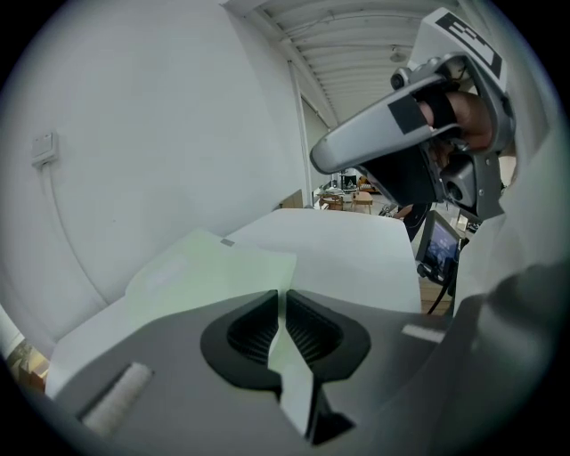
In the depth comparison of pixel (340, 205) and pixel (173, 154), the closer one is pixel (173, 154).
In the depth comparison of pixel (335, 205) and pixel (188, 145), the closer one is pixel (188, 145).
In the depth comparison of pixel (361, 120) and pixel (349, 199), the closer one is pixel (361, 120).
